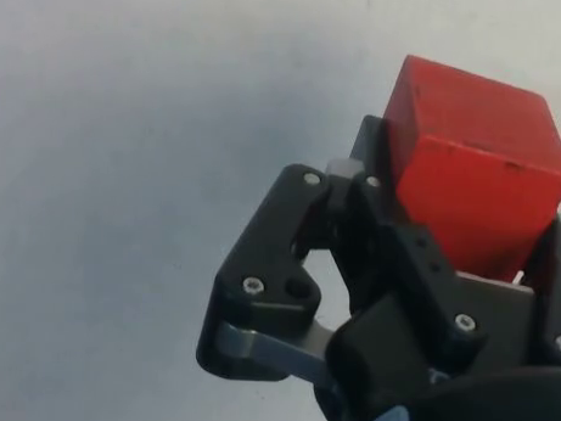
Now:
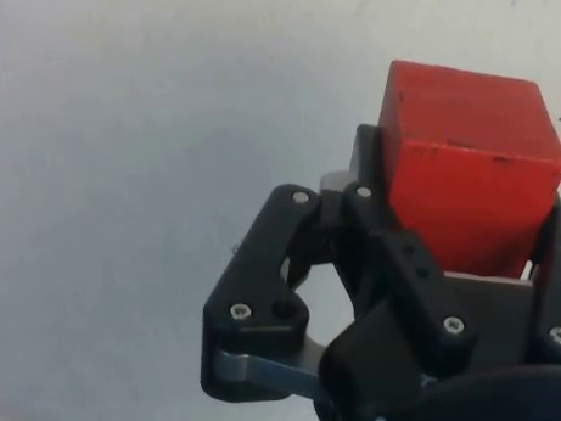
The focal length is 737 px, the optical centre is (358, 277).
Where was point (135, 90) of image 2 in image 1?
[241, 150]
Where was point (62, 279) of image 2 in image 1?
[107, 333]
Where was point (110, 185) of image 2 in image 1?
[187, 243]
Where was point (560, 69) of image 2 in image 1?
out of view
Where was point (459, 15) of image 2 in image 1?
out of view
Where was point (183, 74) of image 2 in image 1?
[297, 140]
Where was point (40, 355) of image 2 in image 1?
[61, 410]
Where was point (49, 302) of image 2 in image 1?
[86, 356]
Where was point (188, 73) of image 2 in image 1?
[303, 140]
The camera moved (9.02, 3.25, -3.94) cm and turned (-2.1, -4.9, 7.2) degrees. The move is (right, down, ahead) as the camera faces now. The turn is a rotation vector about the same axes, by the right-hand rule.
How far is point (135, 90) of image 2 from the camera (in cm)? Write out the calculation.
Match in image 1: (241, 150)
Lens distortion: small
Without the rotation = (241, 150) rotated by (2.1, 4.9, -7.2) degrees = (288, 135)
Shift in x = 288 − 135 = 153 px
Pixels from centre = 288 − 358 = -70 px
Depth = (focal length × move right − pixels from centre × move ahead) ÷ shift = (737 × 9.02 − (-70) × (-3.94)) ÷ 153 = (6647.74 − 275.8) ÷ 153 = 6371.94 ÷ 153 = 41.6 cm
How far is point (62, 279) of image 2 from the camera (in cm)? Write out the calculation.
Match in image 1: (107, 333)
Lens distortion: small
Without the rotation = (107, 333) rotated by (2.1, 4.9, -7.2) degrees = (183, 331)
Shift in x = 183 − 62 = 121 px
Pixels from centre = 183 − 358 = -175 px
Depth = (focal length × move right − pixels from centre × move ahead) ÷ shift = (737 × 9.02 − (-175) × (-3.94)) ÷ 121 = (6647.74 − 689.5) ÷ 121 = 5958.24 ÷ 121 = 49.2 cm
